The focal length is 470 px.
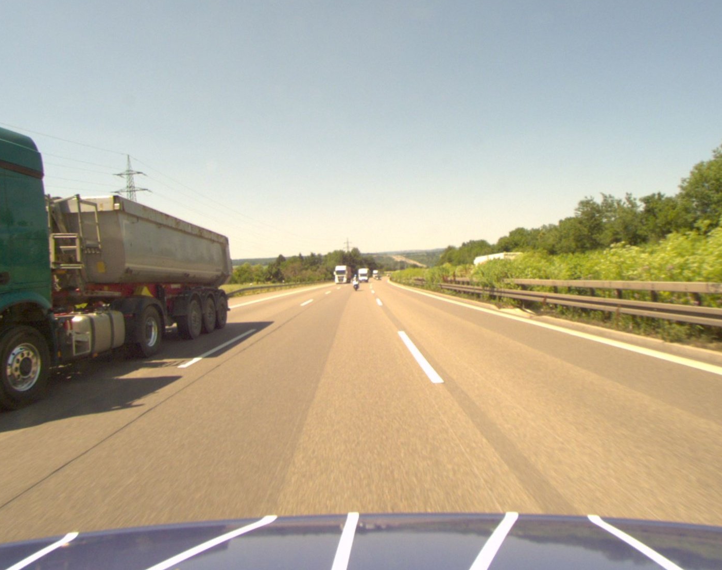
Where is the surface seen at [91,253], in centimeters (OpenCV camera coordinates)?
(-508, -59, 875)

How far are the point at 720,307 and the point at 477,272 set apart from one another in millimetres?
15455

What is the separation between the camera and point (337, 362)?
9.03 meters

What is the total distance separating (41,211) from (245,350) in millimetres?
5384

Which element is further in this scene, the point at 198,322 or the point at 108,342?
the point at 198,322

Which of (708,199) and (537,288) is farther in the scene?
(708,199)

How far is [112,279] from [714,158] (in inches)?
1851

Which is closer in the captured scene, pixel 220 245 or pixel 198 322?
pixel 198 322

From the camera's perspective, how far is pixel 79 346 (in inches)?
289

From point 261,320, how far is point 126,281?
916 centimetres

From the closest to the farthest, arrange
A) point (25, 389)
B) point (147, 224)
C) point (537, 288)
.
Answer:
point (25, 389) → point (147, 224) → point (537, 288)

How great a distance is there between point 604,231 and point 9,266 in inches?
2863

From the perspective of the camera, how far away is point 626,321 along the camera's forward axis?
1071cm

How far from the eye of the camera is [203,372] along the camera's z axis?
8.44 meters

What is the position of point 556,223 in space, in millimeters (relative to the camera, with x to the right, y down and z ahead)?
(32673, -10322, 78821)

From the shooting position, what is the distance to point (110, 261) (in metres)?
8.81

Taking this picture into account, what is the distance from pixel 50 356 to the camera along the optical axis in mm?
6599

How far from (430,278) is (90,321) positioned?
32.2 meters

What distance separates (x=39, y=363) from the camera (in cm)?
621

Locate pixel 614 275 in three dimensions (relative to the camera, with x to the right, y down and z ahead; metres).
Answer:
(6.51, -0.24, 12.14)

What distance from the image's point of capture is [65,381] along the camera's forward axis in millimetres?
8049

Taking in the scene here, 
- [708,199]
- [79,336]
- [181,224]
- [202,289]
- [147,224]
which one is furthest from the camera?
[708,199]

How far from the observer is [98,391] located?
23.8 feet
